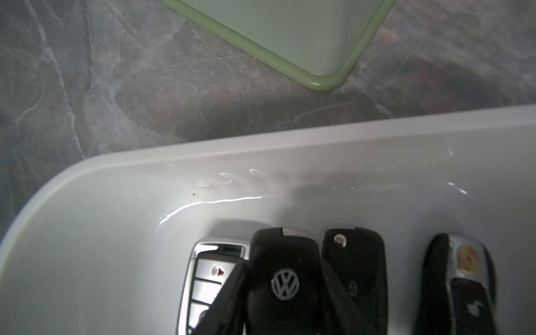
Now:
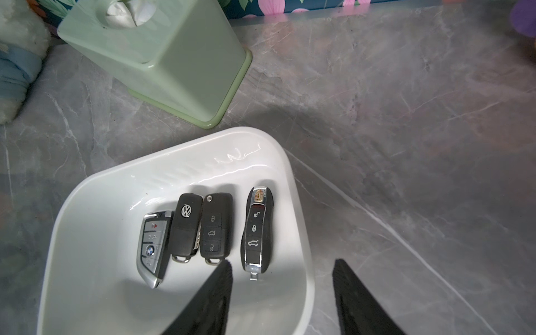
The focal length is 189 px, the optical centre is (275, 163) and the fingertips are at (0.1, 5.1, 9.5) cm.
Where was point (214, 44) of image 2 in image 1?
out of view
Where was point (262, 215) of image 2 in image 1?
[489, 312]
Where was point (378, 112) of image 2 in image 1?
out of view
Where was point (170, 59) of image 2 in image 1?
out of view
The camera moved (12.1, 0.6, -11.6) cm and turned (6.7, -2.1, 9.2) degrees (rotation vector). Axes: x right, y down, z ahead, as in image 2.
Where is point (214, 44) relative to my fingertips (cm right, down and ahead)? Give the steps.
In image 1: out of view, so can't triangulate
Depth ≈ 21.3 cm
Right of the camera ≈ -6.9 cm
Down from the camera ≈ -12.6 cm
From the fingertips = (right, down, depth) - fingertips = (-6.9, -12.6, 21.3) - (0.1, 5.1, 9.5) = (-7.0, -17.7, 11.8) cm
Between the fingers? no
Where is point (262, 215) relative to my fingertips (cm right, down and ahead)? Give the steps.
In image 1: (489, 312)
Lens distortion: small
Without the rotation = (489, 312) rotated by (-6.7, 2.1, -9.2) degrees = (555, 316)
Disparity in x = 555 - 262 = 293 px
Pixels from centre = 555 - 275 = 280 px
Depth = (focal length × move right - pixels from centre × move ahead) / disparity = (189 × 12.1 - 280 × (-11.6)) / 293 = (2286.9 - (-3248)) / 293 = 5534.9 / 293 = 18.9 cm
Right of the camera ≈ -1.3 cm
Down from the camera ≈ 4.9 cm
From the fingertips = (right, down, depth) - fingertips = (-1.3, 4.9, 18.9) - (0.1, 5.1, 9.5) = (-1.4, -0.2, 9.4) cm
Between the fingers? no
